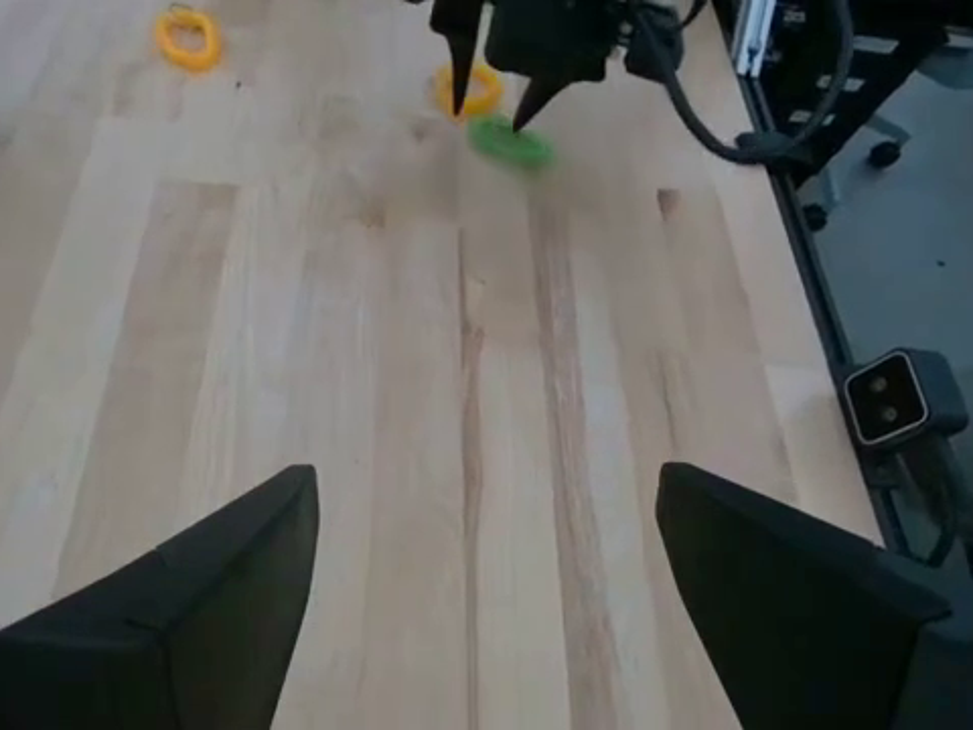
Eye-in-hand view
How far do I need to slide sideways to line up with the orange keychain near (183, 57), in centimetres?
left: 17.5 centimeters
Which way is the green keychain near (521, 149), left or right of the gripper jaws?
right
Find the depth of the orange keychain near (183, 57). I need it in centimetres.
~44.8 centimeters
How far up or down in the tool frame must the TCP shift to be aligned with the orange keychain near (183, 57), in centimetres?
up: 10.5 centimeters
